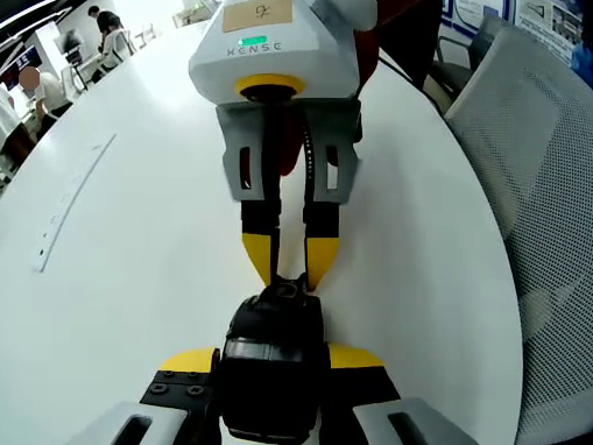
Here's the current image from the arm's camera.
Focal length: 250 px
How far back from the lens is the point at (228, 94)?
Answer:
8.3 cm
How far off is the point at (218, 263) from whoever took this picture?
Answer:
19.7 cm
Is the point at (104, 148) nearer the camera than the point at (283, 170), or is it the reverse?
Answer:
The point at (283, 170)
For this image, is the camera closer to the point at (127, 326) or not, when compared with the point at (192, 153)?
Answer:
Yes
Work out how far the point at (239, 156) is from the camera's viewpoint.
Answer:
15.0 cm
Report the point-to-point distance between the point at (192, 153) and the point at (283, 170).
Answer:
16.9 cm
If I drew a straight line from the point at (239, 156) to the point at (104, 148), how long would it be?
Answer:
37.2 cm
